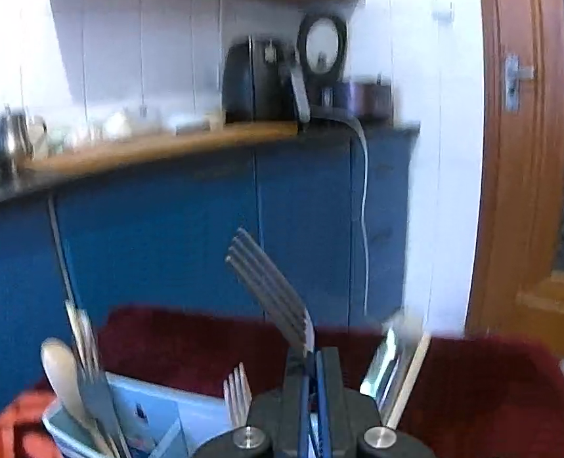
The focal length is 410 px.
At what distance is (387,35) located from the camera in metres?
1.387

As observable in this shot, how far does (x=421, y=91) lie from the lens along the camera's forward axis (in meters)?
1.362

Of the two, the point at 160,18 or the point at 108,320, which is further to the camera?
the point at 160,18

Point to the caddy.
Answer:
(70, 430)

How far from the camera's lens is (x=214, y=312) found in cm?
89.8

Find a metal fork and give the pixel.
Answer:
[264,284]

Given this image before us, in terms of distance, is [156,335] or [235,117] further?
[235,117]

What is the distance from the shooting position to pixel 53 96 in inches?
38.37

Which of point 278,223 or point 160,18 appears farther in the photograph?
point 160,18

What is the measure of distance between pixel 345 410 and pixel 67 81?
1210mm

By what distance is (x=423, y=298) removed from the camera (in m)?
1.569

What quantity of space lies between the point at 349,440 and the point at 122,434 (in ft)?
0.712

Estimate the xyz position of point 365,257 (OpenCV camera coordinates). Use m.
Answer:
(0.282, 0.096, 1.341)

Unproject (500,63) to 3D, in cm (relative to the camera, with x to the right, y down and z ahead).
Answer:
(70.7, -56.2, 110.8)

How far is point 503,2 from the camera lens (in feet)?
3.376

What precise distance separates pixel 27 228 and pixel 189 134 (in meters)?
0.454

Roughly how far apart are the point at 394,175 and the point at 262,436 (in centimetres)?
139.3

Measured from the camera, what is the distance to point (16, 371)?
57.3 cm

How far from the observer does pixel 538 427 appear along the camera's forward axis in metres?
0.271
